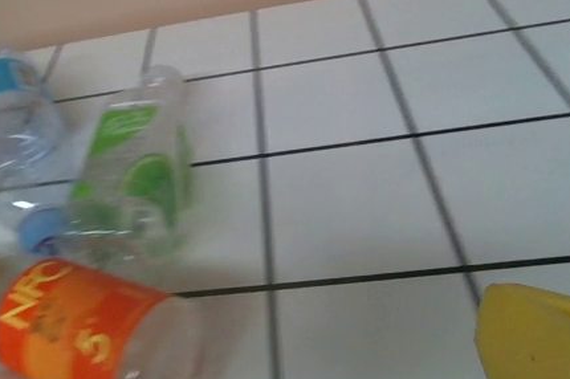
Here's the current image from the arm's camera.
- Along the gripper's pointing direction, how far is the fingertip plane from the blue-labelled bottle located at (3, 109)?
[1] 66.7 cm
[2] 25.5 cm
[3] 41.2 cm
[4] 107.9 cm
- 2
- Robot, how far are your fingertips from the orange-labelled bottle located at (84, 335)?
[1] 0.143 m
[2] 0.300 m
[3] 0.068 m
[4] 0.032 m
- 1
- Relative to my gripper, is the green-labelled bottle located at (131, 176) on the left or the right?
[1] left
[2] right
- 1
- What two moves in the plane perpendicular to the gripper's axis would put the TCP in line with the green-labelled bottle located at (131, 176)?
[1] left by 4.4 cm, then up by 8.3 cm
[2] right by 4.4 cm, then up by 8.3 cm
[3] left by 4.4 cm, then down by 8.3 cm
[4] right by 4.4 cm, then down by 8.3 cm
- 3
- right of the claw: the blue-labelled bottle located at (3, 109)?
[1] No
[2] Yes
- 1
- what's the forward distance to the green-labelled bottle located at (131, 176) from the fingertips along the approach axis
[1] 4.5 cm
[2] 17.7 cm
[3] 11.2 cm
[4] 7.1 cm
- 2
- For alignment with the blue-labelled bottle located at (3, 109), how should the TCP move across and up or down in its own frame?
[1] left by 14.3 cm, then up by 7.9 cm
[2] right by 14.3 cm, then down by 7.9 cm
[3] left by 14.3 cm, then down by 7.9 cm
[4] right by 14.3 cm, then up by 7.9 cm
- 3
